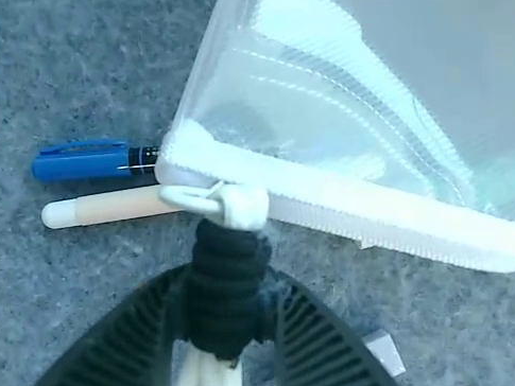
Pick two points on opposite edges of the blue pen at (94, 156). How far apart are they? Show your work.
Real size ≈ 1.6 cm
Opposite edges: (94, 140), (96, 178)
Size in pixels = √((96 − 94)² + (178 − 140)²) = 38 px
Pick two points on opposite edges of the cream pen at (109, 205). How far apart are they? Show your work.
Real size ≈ 1.2 cm
Opposite edges: (107, 192), (112, 220)
Size in pixels = √((112 − 107)² + (220 − 192)²) = 28 px
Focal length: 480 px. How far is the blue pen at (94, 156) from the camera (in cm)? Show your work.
Depth = focal length × real size ÷ size in pixels = 480 × 1.6 ÷ 38 = 20.2 cm
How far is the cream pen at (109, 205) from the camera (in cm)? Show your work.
Depth = focal length × real size ÷ size in pixels = 480 × 1.2 ÷ 28 = 20.6 cm
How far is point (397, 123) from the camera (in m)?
0.190
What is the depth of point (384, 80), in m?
0.195
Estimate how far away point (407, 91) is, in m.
0.195
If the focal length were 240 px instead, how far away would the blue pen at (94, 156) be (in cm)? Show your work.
Depth = focal length × real size ÷ size in pixels = 240 × 1.6 ÷ 38 = 10.1 cm
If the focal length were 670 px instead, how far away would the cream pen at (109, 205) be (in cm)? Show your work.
Depth = focal length × real size ÷ size in pixels = 670 × 1.2 ÷ 28 = 28.7 cm
